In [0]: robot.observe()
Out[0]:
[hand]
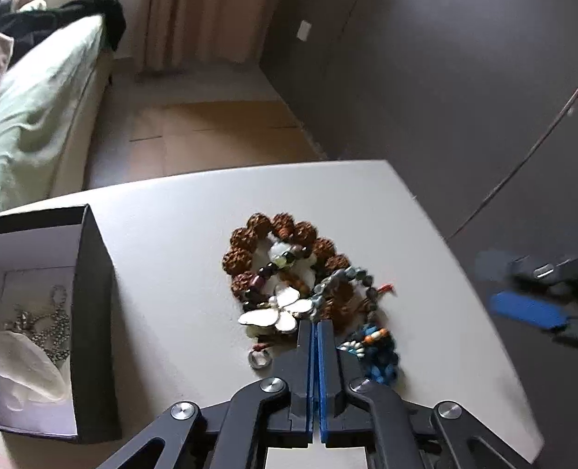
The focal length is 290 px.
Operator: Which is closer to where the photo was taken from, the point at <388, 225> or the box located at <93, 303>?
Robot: The box located at <93, 303>.
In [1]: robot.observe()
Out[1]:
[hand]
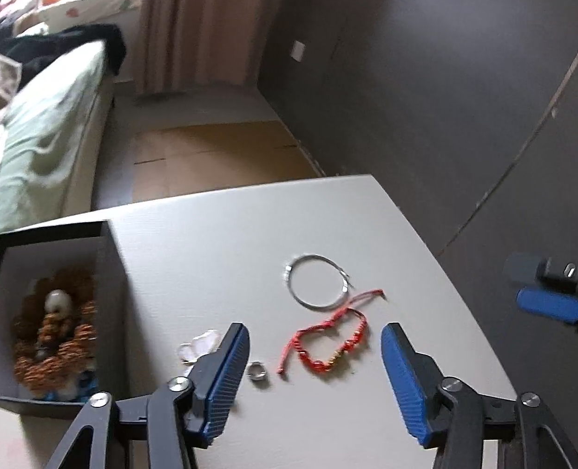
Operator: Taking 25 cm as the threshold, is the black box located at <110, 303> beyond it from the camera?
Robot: No.
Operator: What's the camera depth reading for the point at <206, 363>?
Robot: 8.4 cm.
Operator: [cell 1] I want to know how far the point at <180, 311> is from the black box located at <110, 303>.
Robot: 5.7 cm.
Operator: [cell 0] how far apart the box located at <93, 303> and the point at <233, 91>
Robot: 131.2 cm.
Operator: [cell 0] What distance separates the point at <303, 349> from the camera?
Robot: 9.6 cm.
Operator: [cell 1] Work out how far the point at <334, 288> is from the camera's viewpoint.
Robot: 22.9 cm.
